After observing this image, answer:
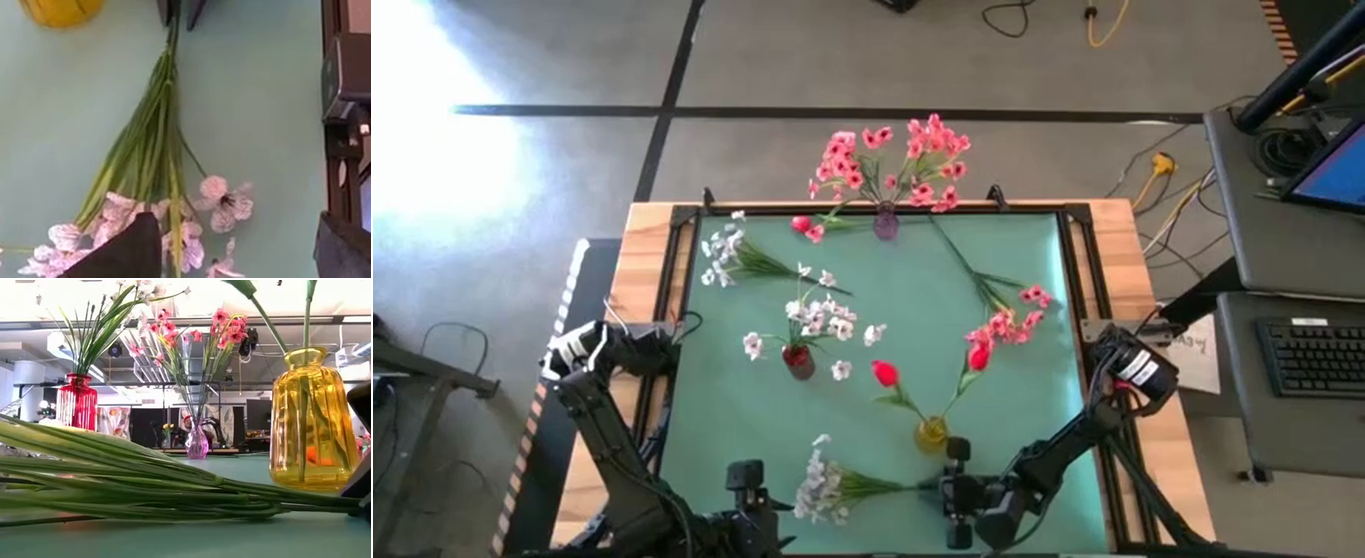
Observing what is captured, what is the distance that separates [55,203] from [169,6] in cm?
16.8

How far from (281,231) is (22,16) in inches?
10.49

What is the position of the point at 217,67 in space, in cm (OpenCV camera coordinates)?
(2.3, -5.2, 34.2)

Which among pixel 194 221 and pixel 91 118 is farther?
pixel 91 118

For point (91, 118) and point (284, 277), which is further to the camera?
point (91, 118)

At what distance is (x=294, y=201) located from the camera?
11.52 inches

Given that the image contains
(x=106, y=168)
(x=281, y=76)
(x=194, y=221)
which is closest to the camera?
(x=194, y=221)

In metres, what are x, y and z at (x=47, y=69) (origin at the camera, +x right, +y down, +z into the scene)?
(-0.104, -0.053, 0.357)

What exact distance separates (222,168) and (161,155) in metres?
0.04

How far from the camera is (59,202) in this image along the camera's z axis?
1.016 ft

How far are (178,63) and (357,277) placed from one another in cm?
27.9

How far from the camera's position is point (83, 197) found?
309 millimetres

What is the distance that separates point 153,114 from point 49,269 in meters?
0.12

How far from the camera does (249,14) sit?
36.0cm

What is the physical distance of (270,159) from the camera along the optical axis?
307 mm

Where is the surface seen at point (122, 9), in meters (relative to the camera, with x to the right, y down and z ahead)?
(-0.050, -0.103, 0.375)

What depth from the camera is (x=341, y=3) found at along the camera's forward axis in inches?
14.02

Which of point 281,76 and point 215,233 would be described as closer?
point 215,233

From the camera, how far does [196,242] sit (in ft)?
0.86

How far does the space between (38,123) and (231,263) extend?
171 millimetres

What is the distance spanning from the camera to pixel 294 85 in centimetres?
32.9

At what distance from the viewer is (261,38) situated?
0.35 m

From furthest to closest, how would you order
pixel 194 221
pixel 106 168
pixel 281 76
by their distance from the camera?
pixel 281 76
pixel 106 168
pixel 194 221
